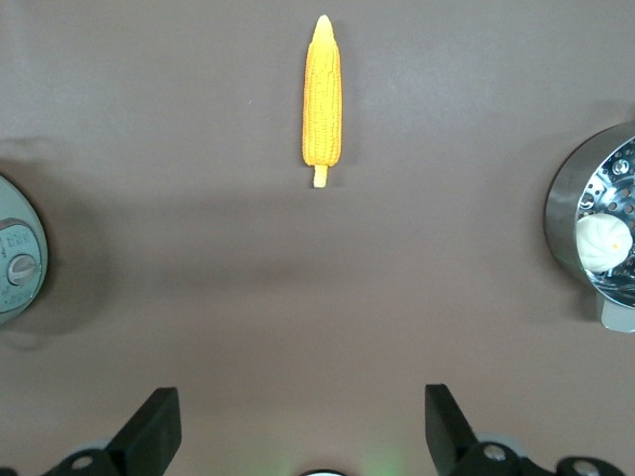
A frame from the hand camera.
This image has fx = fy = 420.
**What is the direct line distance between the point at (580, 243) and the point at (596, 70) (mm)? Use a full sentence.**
The Euclidean distance from the point at (580, 243) to the point at (596, 70) measures 222 millimeters.

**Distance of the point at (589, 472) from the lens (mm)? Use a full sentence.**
The distance from the camera to the point at (589, 472) comes out to 91 millimeters.

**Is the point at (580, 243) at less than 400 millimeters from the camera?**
No

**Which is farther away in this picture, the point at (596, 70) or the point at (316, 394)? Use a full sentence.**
Of the point at (596, 70) and the point at (316, 394), the one with the larger depth is the point at (316, 394).

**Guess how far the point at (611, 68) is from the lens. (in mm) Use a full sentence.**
The distance from the camera to the point at (611, 68) comes out to 514 millimeters.

